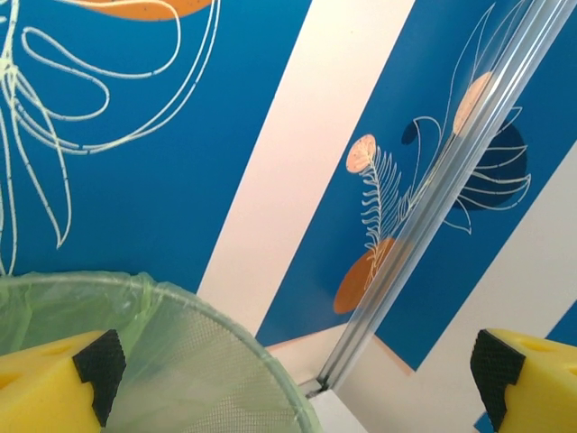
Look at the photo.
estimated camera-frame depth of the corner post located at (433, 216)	23.6 in
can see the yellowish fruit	No
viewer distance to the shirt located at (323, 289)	No shirt visible
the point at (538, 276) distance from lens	19.9 in
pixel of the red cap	No red cap in this image
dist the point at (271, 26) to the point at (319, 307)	16.3 in
